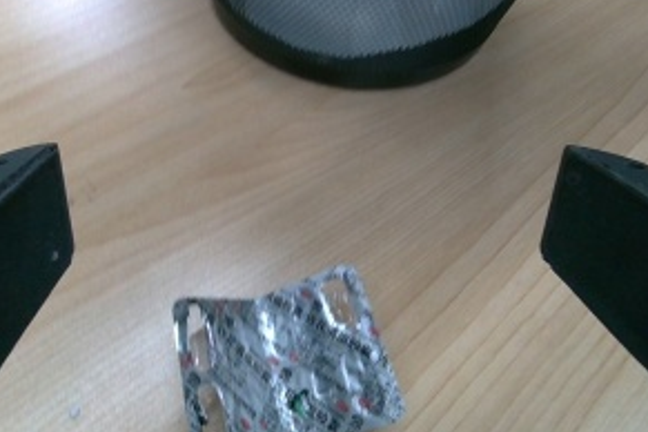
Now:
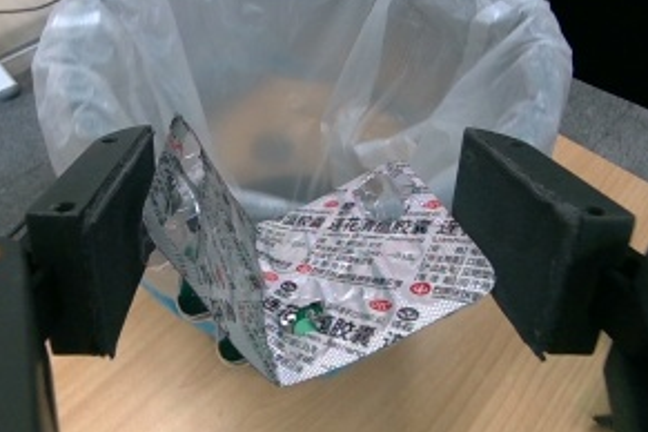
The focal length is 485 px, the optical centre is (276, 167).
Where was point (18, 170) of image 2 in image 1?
hidden
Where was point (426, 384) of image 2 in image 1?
[539, 124]
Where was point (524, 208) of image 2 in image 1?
on the gripper
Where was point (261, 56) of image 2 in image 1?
out of view
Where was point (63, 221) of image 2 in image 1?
on the gripper
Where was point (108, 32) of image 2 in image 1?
out of view
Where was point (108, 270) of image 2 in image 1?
on the gripper
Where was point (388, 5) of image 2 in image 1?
out of view
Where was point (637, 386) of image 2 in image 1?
on the gripper
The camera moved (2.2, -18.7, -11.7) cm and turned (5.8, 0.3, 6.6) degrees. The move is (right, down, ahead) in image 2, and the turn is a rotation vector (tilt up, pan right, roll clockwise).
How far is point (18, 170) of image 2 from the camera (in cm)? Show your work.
Match in image 1: hidden, so can't triangulate
Depth ≈ 133.5 cm
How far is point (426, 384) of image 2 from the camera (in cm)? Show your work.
Match in image 1: (539, 124)
Lens distortion: small
Corrected for the turn = (539, 124) rotated by (-5.8, -0.3, -6.6) degrees = (530, 144)
Disparity in y = 144 − 384 = -240 px
Pixels from centre = 144 − 167 = -23 px
Depth = (focal length × move down − pixels from centre × move ahead) / disparity = (485 × (-18.7) − (-23) × (-11.7)) / (-240) = (-9069.5 − 269.1) / (-240) = -9338.6 / (-240) = 38.9 cm
